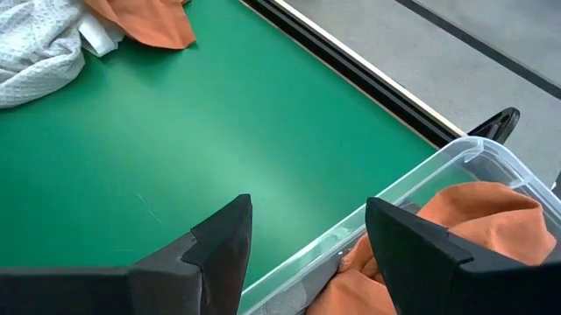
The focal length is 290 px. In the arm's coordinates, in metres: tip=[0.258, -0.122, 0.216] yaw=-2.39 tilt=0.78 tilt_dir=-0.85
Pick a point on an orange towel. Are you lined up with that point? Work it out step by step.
Orange towel: pixel (487, 213)
Where the gripper would land if it went straight down: (286, 259)
Error right in the image ~ 0.157 m
Error up in the image ~ 0.026 m
Image right, in the arm's axes = (cos(yaw), sin(yaw)) = (cos(-2.39), sin(-2.39)) = (-0.731, -0.683)
Image up, in the arm's axes = (-sin(yaw), cos(yaw)) = (0.683, -0.731)
Move = error right * image right + error up * image up = 0.157 * (-0.731, -0.683) + 0.026 * (0.683, -0.731) = (-0.097, -0.126) m
New position = tip + move = (0.258, -0.122) + (-0.097, -0.126) = (0.161, -0.248) m
Length of the move = sqrt((-0.097)**2 + (-0.126)**2) = 0.159 m
Lined up (within 0.02 m)? 0.159 >= 0.02, so no
